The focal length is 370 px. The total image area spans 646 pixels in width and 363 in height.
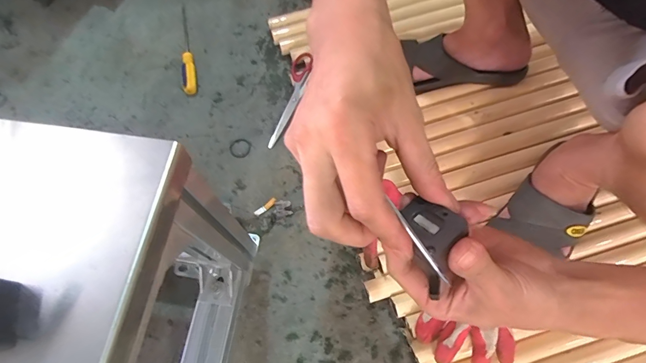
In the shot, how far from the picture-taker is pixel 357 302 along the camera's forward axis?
519mm

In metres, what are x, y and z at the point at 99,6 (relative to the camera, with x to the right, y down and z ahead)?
(-0.456, -0.357, 0.746)

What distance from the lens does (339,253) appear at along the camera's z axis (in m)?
0.532

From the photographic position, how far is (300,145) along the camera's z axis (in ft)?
0.624

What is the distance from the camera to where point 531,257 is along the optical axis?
26.4 cm

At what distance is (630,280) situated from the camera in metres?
0.250

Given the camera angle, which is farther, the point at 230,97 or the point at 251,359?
the point at 230,97

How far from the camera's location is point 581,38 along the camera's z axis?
0.386 metres

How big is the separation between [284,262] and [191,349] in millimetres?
191

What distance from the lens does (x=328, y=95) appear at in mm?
187

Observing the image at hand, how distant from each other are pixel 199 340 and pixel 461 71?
513mm

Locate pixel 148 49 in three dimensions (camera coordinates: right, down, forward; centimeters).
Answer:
(-33.5, -25.4, 70.1)

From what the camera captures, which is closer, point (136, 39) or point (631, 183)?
point (631, 183)

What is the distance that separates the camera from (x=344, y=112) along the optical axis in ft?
0.577

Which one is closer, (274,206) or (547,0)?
(547,0)

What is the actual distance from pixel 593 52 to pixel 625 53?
4.5 centimetres

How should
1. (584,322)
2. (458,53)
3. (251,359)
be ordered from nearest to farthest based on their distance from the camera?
(584,322), (251,359), (458,53)

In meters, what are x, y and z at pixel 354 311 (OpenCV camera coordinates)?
(0.044, 0.183, 0.515)

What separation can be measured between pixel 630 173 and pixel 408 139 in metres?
0.196

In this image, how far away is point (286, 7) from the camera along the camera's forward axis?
73.8cm

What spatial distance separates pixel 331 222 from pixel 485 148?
0.437 meters

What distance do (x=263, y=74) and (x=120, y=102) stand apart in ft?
0.871

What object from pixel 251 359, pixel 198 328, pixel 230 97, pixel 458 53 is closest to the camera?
pixel 198 328
